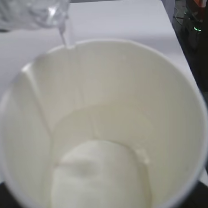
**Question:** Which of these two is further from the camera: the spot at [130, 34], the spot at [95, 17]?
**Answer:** spot at [95, 17]

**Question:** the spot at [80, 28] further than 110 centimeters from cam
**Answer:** no

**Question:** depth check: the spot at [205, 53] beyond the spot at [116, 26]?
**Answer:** yes

